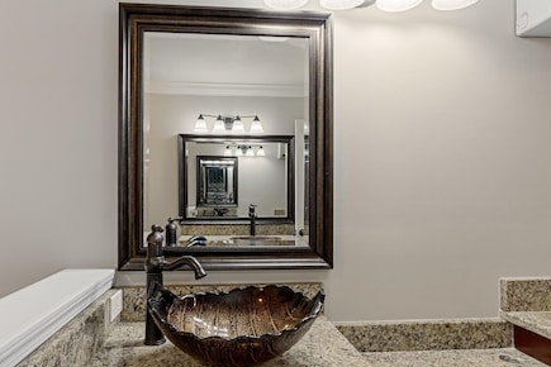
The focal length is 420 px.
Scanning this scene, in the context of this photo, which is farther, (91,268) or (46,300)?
(91,268)

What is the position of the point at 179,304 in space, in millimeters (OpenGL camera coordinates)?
(-286, -357, -1208)

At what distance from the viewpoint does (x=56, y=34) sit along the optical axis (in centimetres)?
138

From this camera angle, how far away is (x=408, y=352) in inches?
61.1

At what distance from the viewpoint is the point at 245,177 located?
1.57m

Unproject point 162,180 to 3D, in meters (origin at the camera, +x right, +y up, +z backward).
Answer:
(-0.41, 0.01, -1.48)

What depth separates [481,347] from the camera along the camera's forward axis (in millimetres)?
1602

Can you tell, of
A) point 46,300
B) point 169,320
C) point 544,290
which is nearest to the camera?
point 46,300

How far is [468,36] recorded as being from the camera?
5.38 ft

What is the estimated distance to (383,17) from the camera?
5.19ft

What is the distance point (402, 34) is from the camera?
5.23 ft

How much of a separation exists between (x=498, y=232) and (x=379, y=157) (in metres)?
0.54

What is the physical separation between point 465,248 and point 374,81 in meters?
0.71

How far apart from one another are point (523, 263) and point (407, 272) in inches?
18.1

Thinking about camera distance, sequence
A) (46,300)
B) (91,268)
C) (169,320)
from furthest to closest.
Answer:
(91,268) → (169,320) → (46,300)

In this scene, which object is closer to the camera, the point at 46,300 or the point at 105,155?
the point at 46,300

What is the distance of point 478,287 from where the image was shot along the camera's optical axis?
1.63m

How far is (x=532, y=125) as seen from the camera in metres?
1.67

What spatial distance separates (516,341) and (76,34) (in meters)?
1.93

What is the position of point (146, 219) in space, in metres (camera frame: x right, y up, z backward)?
(-0.46, -0.13, -1.45)

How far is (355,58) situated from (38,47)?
1.12 metres

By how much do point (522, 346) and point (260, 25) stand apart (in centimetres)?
150

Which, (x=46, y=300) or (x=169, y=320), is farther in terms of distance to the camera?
(x=169, y=320)
